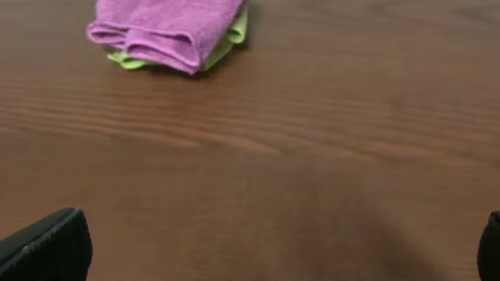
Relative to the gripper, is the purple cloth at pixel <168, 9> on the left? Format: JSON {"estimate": true}
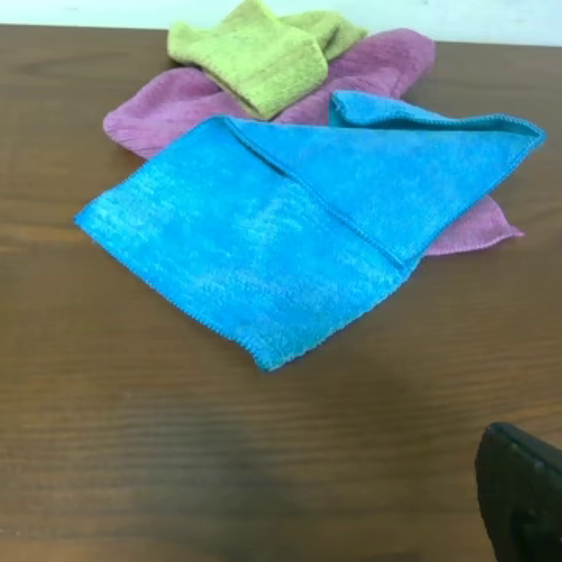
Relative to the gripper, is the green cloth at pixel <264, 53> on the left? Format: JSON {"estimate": false}
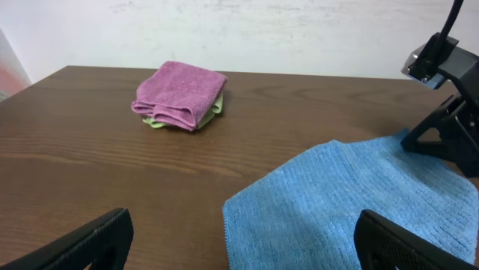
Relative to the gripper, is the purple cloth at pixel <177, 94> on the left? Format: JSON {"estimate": true}
